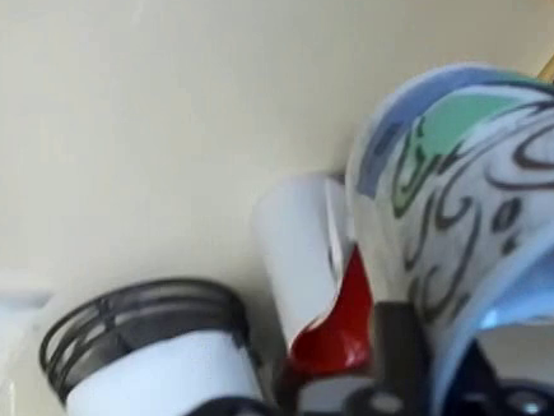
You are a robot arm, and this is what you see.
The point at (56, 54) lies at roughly 0.488 metres from the camera.
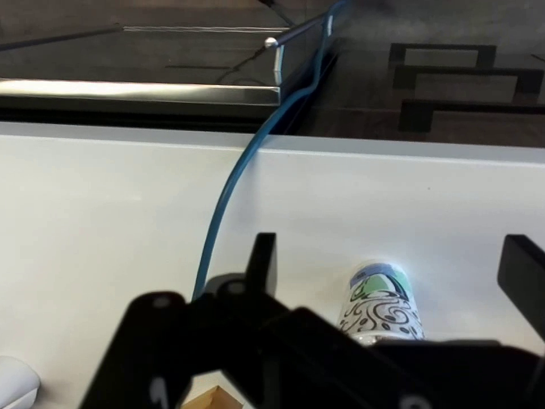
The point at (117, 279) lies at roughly 0.488 metres from the camera.
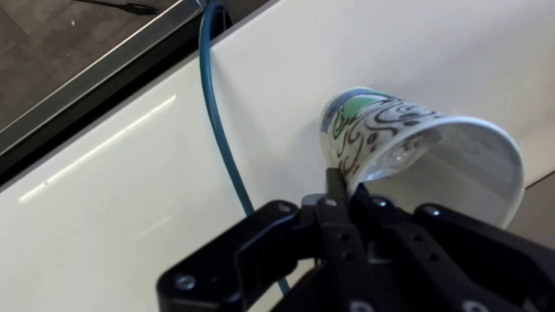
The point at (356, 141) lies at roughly 0.162 metres from the camera.
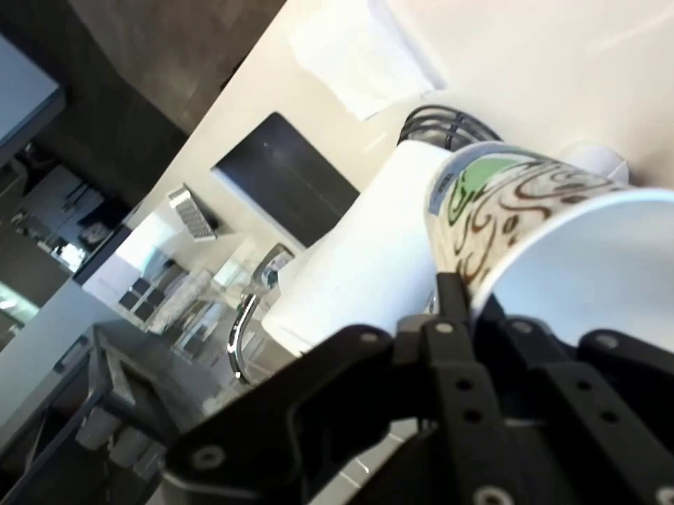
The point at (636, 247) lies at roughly 0.176 metres from the camera.
